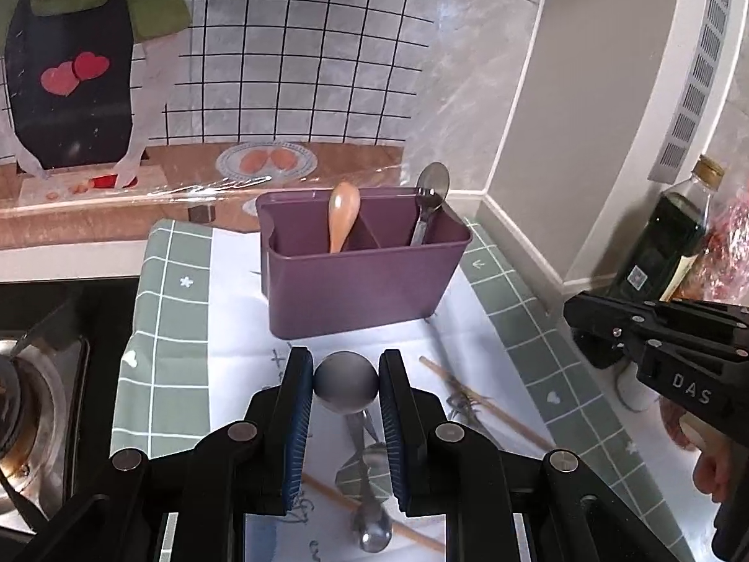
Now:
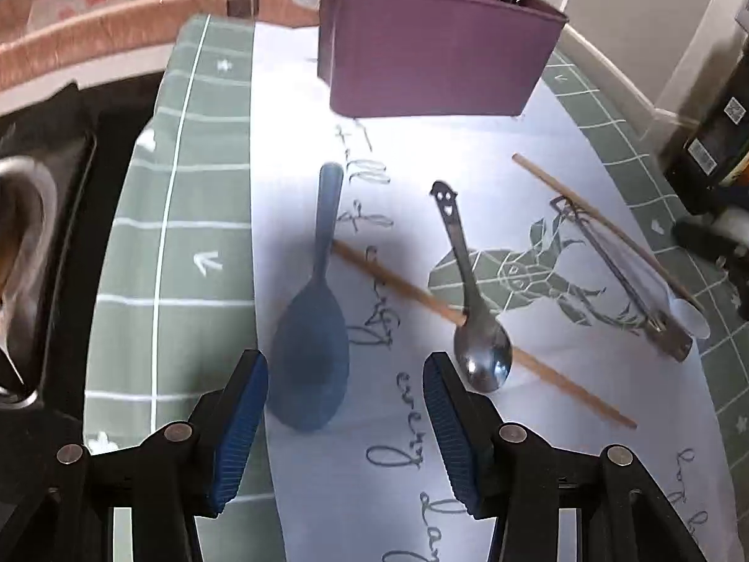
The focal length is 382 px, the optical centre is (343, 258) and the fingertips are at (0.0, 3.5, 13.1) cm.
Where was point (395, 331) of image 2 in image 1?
[310, 513]
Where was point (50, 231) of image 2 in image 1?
[63, 422]
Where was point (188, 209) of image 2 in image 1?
[165, 423]
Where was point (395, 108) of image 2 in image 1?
[321, 329]
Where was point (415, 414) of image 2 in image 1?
out of view
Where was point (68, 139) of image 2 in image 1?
[67, 342]
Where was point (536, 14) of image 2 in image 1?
[439, 246]
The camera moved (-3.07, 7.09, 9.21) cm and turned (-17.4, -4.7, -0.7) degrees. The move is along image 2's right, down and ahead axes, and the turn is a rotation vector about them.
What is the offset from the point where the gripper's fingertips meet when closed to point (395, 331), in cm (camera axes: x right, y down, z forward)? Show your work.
In image 1: (310, 513)
Lens distortion: too large to triangulate
Depth by eye ≈ 18.4 cm
Right of the camera = (x − centre x) × depth / focal length = (395 − 343) × 18.4 / 382 = 2.5 cm
Down from the camera = (y − centre y) × depth / focal length = (331 − 258) × 18.4 / 382 = 3.5 cm
From the fingertips = (right, down, depth) − fingertips = (2.5, 3.5, 18.4) − (0.0, 3.5, 13.1) = (2.5, 0.0, 5.3) cm
If I closed now, would that point be between the fingertips? no
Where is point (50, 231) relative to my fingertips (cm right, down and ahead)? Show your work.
In image 1: (63, 422)
Lens distortion: too large to triangulate
Depth by eye ≈ 18.1 cm
Right of the camera ≈ -17.8 cm
Down from the camera ≈ -1.6 cm
From the fingertips = (right, down, depth) − fingertips = (-17.8, -1.6, 18.1) − (0.0, 3.5, 13.1) = (-17.8, -5.1, 5.0) cm
If I closed now, would that point be between the fingertips? no
